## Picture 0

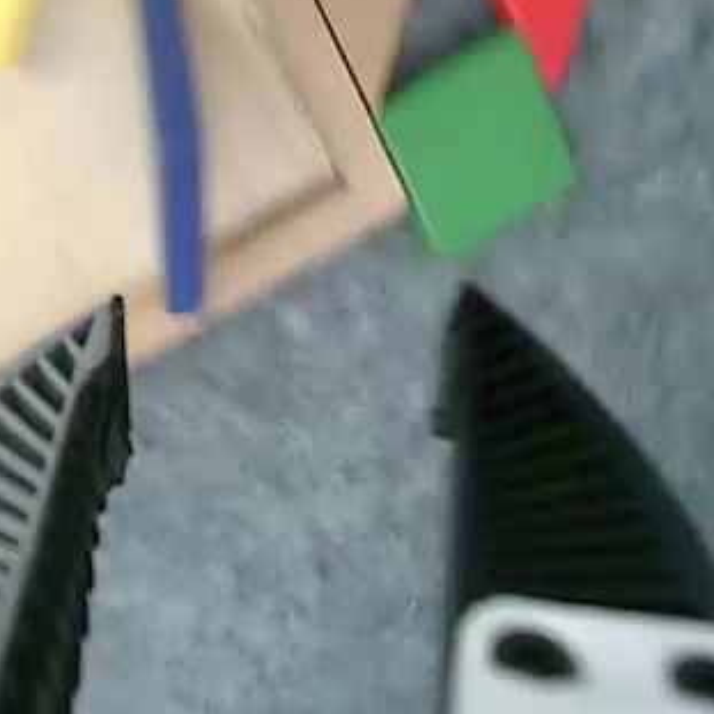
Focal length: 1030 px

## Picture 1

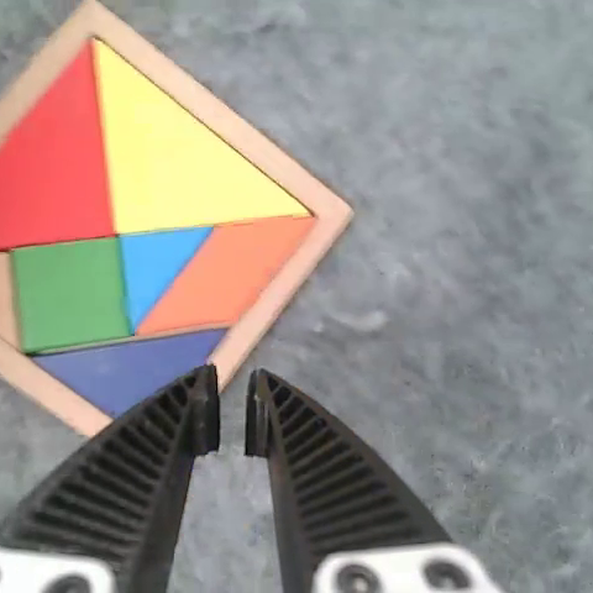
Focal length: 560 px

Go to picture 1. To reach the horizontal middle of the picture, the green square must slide right.
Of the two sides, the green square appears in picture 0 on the right.
